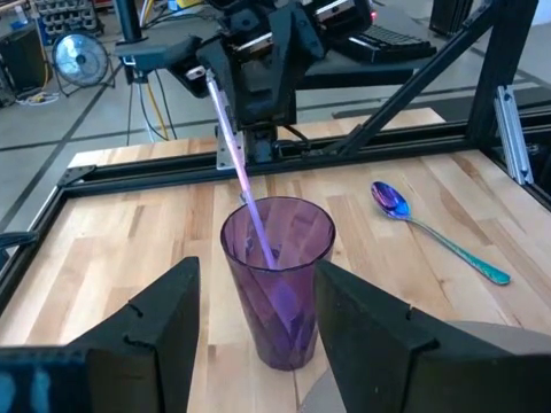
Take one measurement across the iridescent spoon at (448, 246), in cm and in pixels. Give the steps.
Actual span: about 19.8 cm
Edge pixels: (371, 187), (500, 285)
Apparent span = sqrt((500 - 371)^2 + (285 - 187)^2) = 162 px
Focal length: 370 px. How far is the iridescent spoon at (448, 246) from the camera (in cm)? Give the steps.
Depth = focal length * actual span / apparent span = 370 * 19.8 / 162 = 45.2 cm
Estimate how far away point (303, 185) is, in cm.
60.8
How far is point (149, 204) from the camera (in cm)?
62.4
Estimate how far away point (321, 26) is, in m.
0.317
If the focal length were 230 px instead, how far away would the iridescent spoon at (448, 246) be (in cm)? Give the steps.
Depth = focal length * actual span / apparent span = 230 * 19.8 / 162 = 28.1 cm
